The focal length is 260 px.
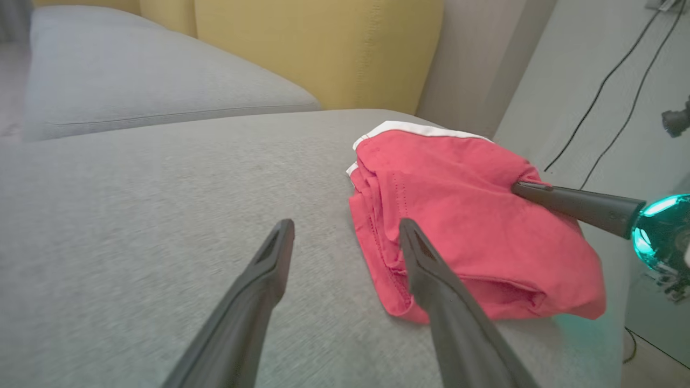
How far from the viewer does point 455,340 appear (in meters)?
0.063

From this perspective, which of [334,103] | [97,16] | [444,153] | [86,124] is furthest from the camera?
[97,16]

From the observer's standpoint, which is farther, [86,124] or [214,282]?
[86,124]

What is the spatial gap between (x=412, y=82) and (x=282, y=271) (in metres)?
0.784

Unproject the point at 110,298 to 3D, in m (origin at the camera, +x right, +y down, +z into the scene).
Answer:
(-0.111, 0.044, 0.120)

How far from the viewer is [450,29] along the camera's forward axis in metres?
0.716

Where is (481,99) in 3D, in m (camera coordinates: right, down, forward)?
(0.373, -0.293, 0.713)

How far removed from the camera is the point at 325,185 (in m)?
0.232

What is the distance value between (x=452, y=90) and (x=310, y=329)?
0.814 meters

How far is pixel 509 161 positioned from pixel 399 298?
16.0 cm

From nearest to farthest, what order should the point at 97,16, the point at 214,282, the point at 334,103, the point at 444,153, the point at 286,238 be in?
1. the point at 286,238
2. the point at 214,282
3. the point at 444,153
4. the point at 334,103
5. the point at 97,16

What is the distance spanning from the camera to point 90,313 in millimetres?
113

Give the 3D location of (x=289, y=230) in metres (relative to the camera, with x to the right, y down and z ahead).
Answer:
(-0.021, 0.009, 0.101)

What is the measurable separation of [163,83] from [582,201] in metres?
0.634

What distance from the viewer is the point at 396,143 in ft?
0.727

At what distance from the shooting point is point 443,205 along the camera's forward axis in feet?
0.609

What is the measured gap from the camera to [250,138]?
28.7cm

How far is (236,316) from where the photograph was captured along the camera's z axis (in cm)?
6.6

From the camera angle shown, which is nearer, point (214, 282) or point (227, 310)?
point (227, 310)

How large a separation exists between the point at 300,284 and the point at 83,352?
0.096 metres

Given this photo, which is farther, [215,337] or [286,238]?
[286,238]

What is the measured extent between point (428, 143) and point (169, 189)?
21.0 centimetres

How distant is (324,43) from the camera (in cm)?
66.9
